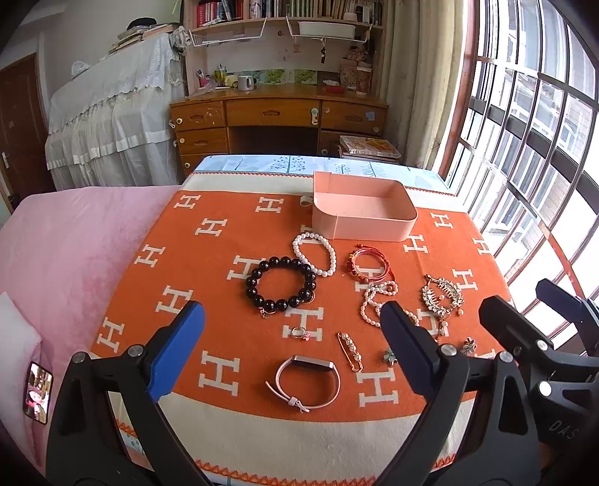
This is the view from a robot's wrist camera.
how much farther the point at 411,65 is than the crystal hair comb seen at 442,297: 40.9 cm
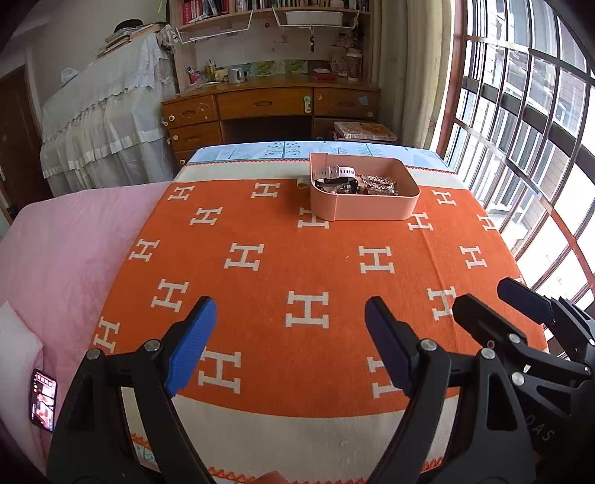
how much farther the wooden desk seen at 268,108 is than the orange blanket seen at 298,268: 74.8 cm
